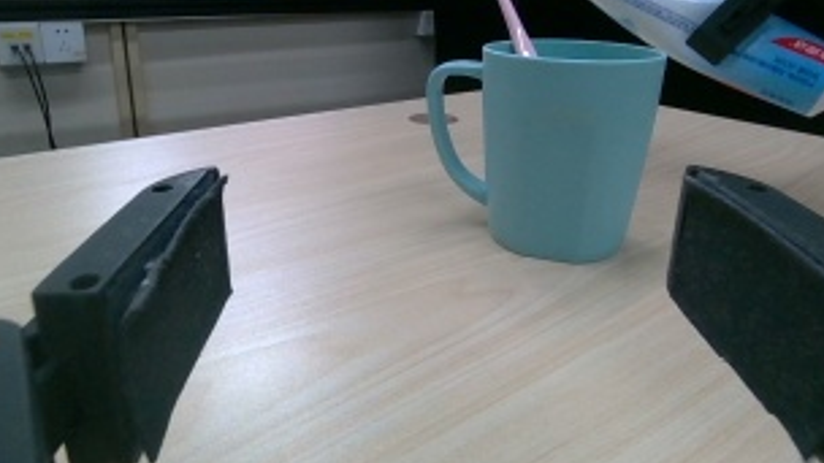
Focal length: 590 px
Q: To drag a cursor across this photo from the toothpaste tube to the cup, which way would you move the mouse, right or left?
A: left
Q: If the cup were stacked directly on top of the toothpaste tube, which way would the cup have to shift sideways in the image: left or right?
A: right
